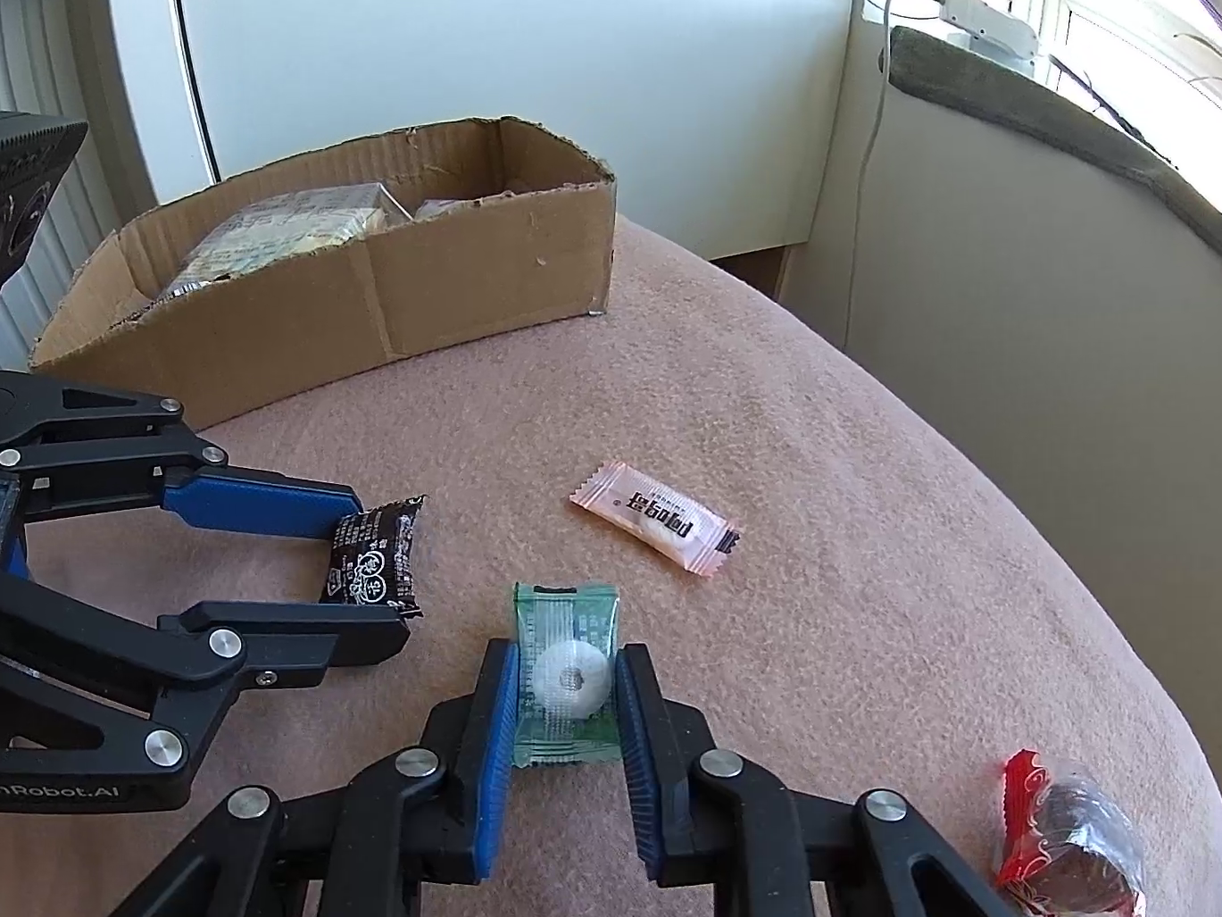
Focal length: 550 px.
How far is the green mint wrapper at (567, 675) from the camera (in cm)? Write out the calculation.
True span ≈ 4.0 cm
Edges: (567, 588), (567, 762)
Apparent span = 762 - 588 = 174 px
Distance from the camera = focal length × true span / apparent span = 550 × 4.0 / 174 = 12.6 cm
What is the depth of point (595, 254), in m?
0.207
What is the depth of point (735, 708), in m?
0.128
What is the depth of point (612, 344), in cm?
21.8
